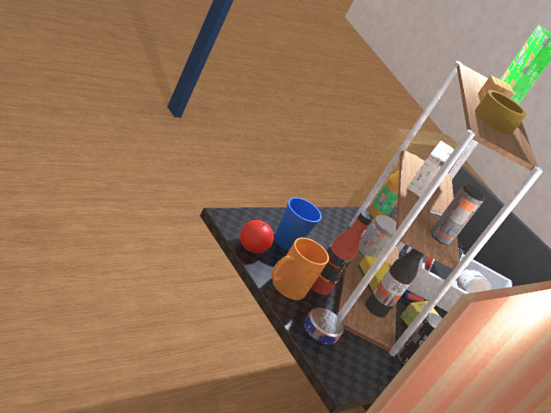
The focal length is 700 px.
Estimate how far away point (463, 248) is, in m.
2.217
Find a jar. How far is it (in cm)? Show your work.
Pixel: (377, 236)
Edges: (363, 255), (389, 218)
Apparent span = √((389 − 363)² + (255 − 218)²) = 45 px
True span ≈ 12.2 cm
Distance from the camera = focal length × true span ÷ apparent span = 700 × 12.2 ÷ 45 = 189.8 cm
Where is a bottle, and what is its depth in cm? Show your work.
Pixel: (393, 284)
Edges: (385, 274), (405, 289)
Apparent span = √((405 − 385)² + (289 − 274)²) = 25 px
True span ≈ 5.7 cm
Distance from the camera = focal length × true span ÷ apparent span = 700 × 5.7 ÷ 25 = 159.6 cm
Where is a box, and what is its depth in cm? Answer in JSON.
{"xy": [430, 169], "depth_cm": 163.4}
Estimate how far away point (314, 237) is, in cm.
186.1
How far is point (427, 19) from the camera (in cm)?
570.5
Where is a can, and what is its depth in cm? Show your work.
Pixel: (457, 214)
Edges: (438, 240), (476, 188)
Apparent span = √((476 − 438)² + (240 − 188)²) = 64 px
True span ≈ 13.8 cm
Distance from the camera = focal length × true span ÷ apparent span = 700 × 13.8 ÷ 64 = 150.9 cm
